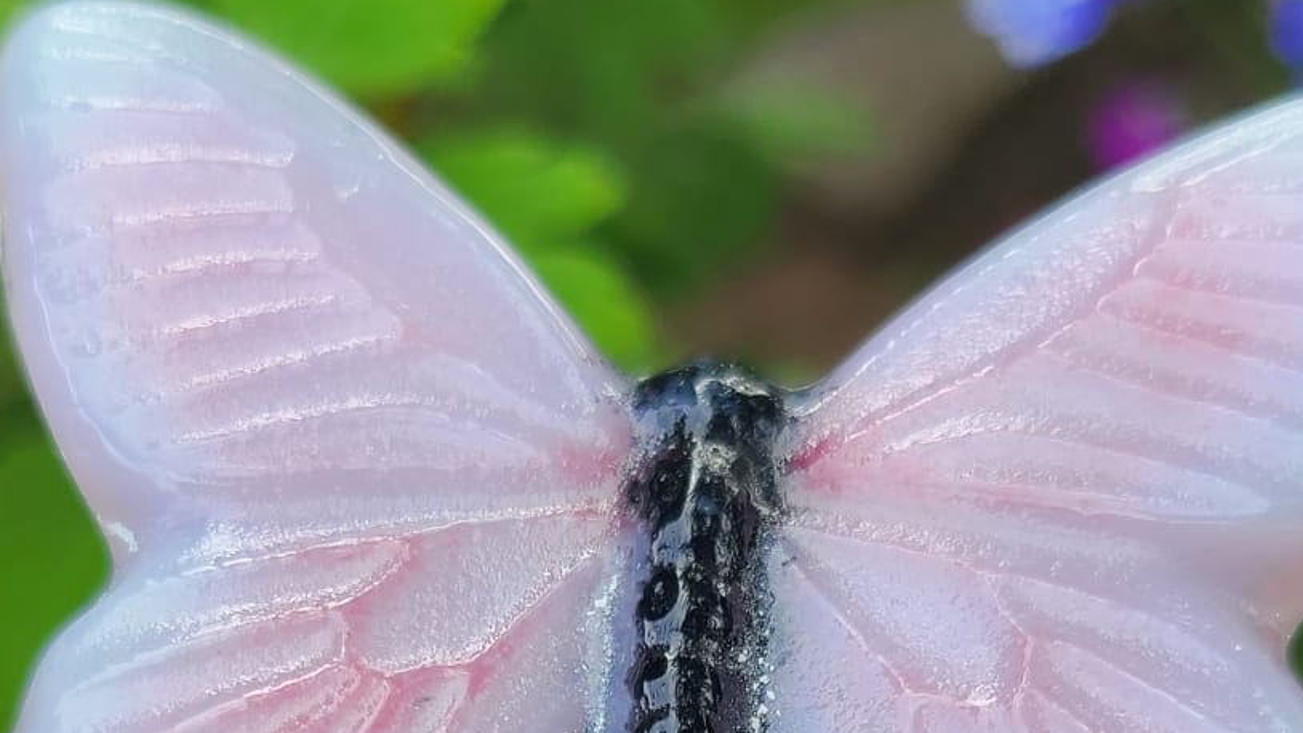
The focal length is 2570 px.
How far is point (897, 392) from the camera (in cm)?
14.4
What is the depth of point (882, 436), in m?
0.143
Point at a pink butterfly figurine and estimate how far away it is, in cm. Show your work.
Pixel: (713, 616)
Endpoints: (55, 640), (1300, 616)
Apparent span = sqrt((1300 - 55)**2 + (640 - 616)**2) = 1245 px
True span ~ 6.8 cm
Distance from the camera = focal length * true span / apparent span = 2570 * 6.8 / 1245 = 14.0 cm
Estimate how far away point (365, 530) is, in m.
0.142
